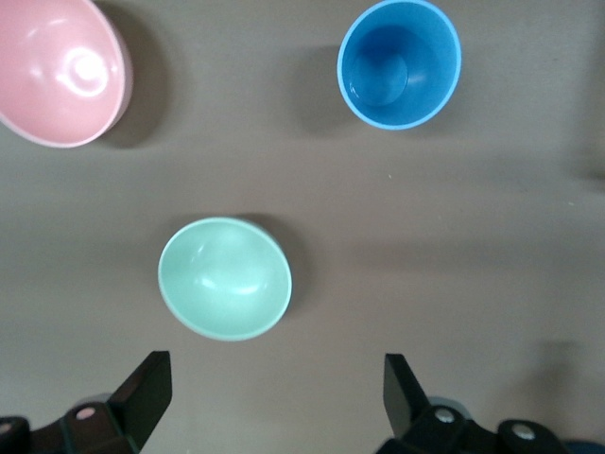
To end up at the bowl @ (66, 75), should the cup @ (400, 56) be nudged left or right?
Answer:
left
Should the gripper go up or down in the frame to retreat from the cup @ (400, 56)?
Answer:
down
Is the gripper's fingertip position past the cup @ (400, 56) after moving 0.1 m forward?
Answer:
Nope
